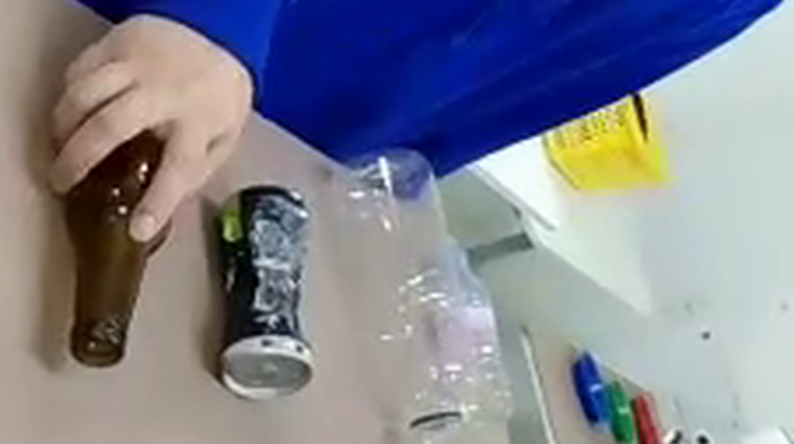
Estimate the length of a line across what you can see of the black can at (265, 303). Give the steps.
Physical size ≈ 13.1 cm
Edges: (263, 186), (268, 396)
Size in the image = √((268 - 263)² + (396 - 186)²) = 210 px
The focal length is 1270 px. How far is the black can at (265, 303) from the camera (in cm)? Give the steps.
Distance from the camera = focal length · physical size / size in the image = 1270 · 13.1 / 210 = 79.2 cm
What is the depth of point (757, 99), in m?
3.391
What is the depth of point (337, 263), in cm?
97.8
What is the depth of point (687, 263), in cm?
343.6
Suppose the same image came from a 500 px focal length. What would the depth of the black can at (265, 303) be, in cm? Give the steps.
Distance from the camera = focal length · physical size / size in the image = 500 · 13.1 / 210 = 31.2 cm
